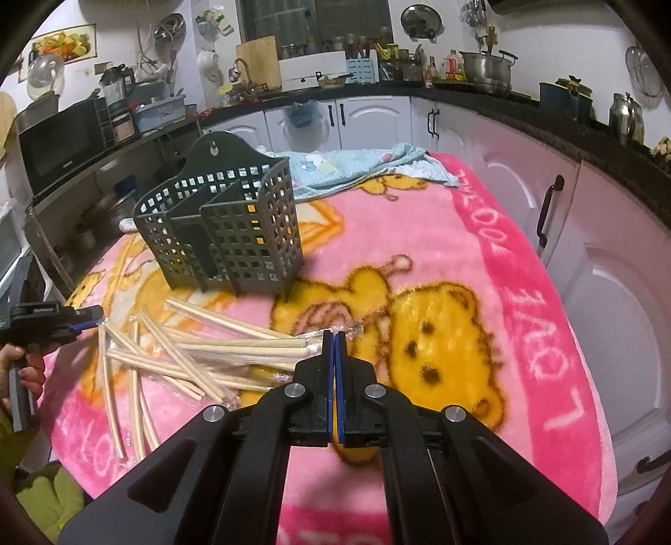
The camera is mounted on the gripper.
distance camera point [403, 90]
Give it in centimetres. 108.1 cm
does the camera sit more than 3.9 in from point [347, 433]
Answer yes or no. no
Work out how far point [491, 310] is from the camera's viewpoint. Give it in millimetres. 207 mm
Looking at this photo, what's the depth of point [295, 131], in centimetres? 128.5 cm
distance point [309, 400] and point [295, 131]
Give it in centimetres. 149.6 cm
